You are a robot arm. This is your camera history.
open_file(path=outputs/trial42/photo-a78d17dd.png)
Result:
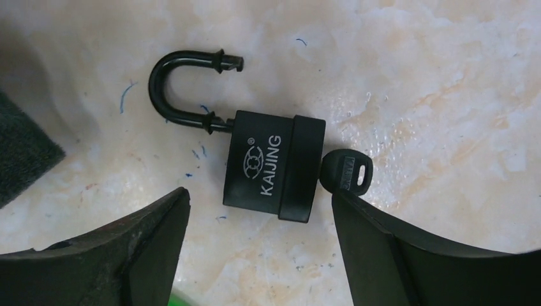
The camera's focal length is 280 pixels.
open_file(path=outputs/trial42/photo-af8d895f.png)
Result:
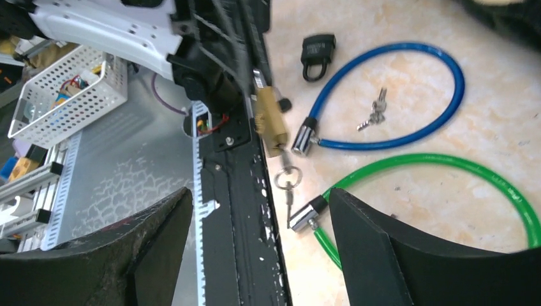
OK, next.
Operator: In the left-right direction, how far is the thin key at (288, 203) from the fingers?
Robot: Right by 3.0 centimetres.
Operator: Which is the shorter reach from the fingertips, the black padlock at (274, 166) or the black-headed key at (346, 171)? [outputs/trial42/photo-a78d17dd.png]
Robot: The black padlock.
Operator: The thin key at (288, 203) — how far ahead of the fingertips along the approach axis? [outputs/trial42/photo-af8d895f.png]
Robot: 12.3 centimetres.
